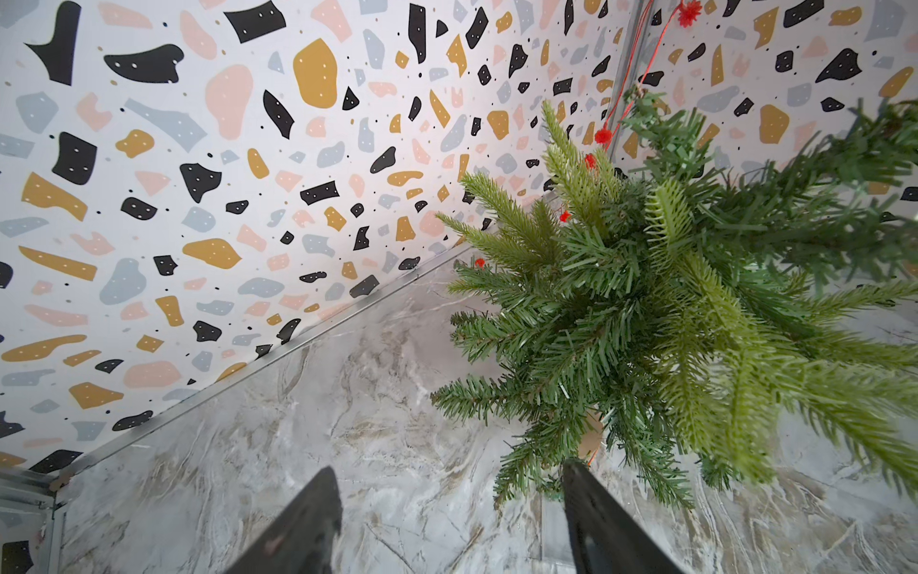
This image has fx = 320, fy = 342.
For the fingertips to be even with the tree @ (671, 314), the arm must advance 9 cm.
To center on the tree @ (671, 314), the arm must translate right.
